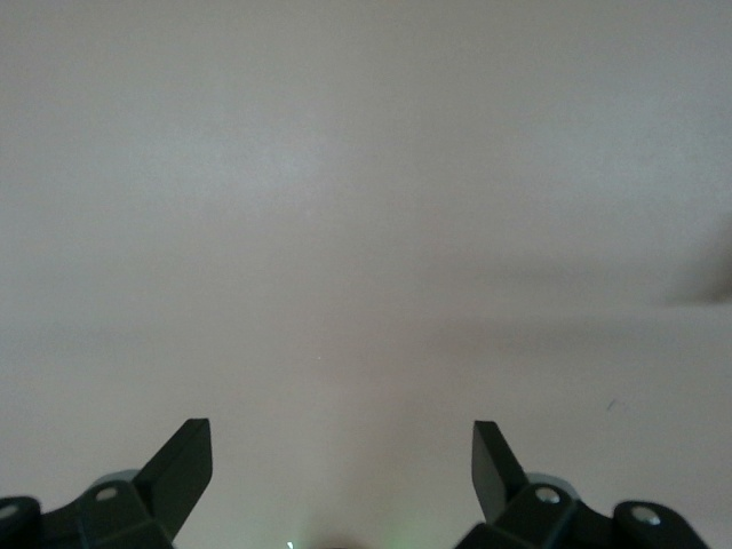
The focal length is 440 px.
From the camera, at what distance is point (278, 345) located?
0.627 meters

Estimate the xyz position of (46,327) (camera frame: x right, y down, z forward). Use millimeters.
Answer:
(-471, 70, 640)

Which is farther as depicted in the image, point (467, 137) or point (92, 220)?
point (92, 220)

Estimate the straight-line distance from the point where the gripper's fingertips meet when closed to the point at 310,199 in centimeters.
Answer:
46.4

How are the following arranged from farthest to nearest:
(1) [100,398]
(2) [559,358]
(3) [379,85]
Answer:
(1) [100,398], (2) [559,358], (3) [379,85]

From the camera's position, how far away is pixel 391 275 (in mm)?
603

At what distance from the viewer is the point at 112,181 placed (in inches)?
23.62

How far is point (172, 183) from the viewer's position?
1.957 ft

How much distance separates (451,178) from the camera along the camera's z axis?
57.8 cm

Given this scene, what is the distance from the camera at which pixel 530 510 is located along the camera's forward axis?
10.2 cm

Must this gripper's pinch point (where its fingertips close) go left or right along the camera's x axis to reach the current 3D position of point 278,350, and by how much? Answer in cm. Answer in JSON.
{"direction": "left", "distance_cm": 11.9}

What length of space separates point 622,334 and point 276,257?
1.588 feet

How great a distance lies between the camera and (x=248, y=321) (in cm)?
62.4

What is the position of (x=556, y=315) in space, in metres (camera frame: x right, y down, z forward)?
(0.254, 0.048, 0.600)

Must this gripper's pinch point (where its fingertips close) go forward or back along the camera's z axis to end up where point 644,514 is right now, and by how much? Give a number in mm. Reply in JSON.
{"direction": "back", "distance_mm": 70}

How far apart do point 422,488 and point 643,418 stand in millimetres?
329

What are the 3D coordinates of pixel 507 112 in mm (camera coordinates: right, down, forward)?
(175, -212, 561)

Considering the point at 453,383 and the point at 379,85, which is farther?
the point at 453,383

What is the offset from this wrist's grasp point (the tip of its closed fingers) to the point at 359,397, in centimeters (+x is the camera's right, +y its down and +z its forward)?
(-0.4, 10.7, 47.0)

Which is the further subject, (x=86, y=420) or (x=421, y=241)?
(x=86, y=420)

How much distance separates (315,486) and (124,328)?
363 mm

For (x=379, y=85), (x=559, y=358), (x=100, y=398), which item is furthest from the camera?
(x=100, y=398)

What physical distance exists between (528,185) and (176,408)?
588 millimetres

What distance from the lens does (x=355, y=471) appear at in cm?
65.4

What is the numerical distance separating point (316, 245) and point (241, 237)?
0.103 metres

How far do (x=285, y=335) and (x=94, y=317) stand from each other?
27.9cm

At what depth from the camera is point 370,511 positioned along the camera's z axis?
2.177ft
